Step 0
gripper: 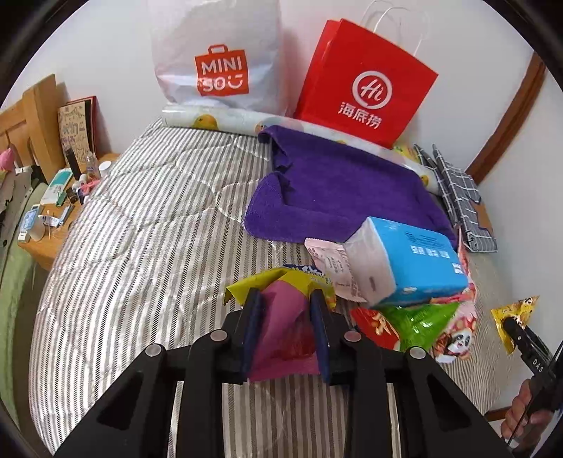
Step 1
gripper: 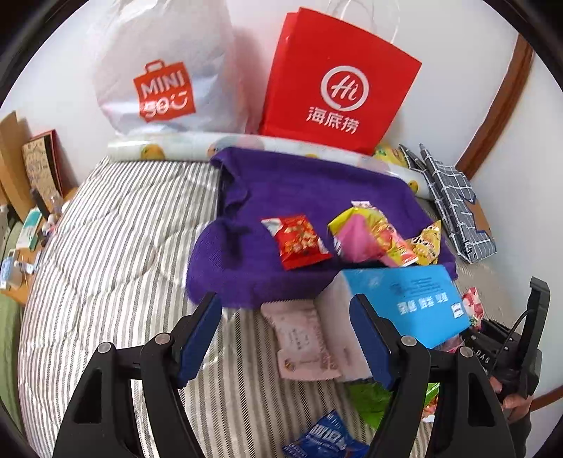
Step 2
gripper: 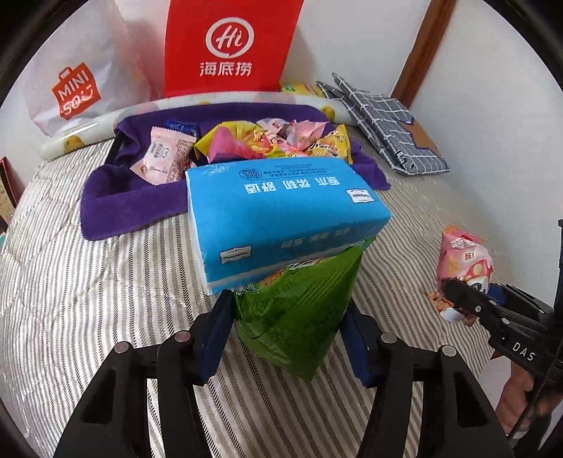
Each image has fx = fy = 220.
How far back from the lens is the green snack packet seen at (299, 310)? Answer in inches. 3.5 in or so.
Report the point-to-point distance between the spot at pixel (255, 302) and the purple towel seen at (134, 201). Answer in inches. They're about 5.5 in apart.
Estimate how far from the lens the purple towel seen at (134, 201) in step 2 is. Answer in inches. Approximately 5.9 in.
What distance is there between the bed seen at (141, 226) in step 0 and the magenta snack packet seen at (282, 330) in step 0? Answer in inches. Roughly 7.3 in in a straight line.
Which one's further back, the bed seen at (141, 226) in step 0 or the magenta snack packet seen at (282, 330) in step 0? The bed, it's more distant.
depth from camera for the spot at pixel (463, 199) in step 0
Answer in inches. Depth: 17.8 in.
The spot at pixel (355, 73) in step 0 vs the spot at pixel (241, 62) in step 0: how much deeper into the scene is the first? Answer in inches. Just about 1.8 in.
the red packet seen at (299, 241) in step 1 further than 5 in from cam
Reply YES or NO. YES
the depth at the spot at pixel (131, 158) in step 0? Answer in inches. About 9.7 in from the camera.
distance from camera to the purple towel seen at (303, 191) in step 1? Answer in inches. The camera is 12.2 in from the purple towel seen at (303, 191) in step 1.
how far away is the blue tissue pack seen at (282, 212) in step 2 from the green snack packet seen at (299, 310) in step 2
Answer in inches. That's roughly 2.7 in.
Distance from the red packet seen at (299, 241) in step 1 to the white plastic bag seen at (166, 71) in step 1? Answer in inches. Approximately 11.3 in.
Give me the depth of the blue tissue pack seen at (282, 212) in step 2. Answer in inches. 5.4 in from the camera.
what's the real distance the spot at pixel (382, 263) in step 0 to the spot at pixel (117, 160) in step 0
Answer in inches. Estimated: 14.7 in.
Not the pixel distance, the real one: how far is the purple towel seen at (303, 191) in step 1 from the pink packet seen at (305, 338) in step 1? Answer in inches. 8.4 in or so.
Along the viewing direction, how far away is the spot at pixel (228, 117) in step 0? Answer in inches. I'd estimate 12.4 in.
